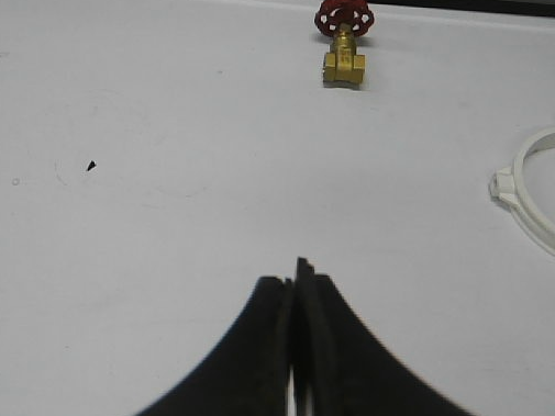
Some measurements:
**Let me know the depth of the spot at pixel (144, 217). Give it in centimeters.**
37.7 cm

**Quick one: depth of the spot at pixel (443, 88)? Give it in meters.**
0.469 m

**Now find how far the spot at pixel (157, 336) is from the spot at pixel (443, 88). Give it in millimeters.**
317 mm

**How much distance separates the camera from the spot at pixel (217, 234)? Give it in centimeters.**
37.3 cm

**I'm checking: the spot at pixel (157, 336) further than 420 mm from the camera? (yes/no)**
no

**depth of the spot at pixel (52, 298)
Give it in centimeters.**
34.1 cm

